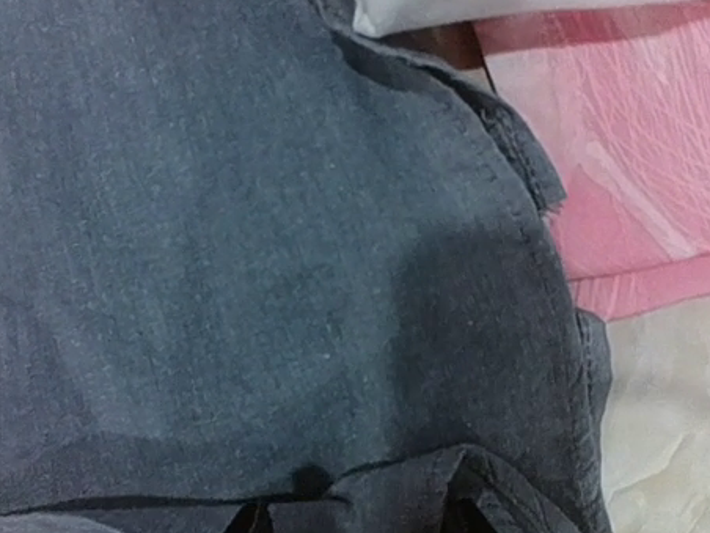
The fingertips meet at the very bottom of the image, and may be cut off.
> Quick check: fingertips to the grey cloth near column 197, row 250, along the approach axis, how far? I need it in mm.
49 millimetres
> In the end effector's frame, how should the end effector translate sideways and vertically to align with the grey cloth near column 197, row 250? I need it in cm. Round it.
4 centimetres left; 4 centimetres up
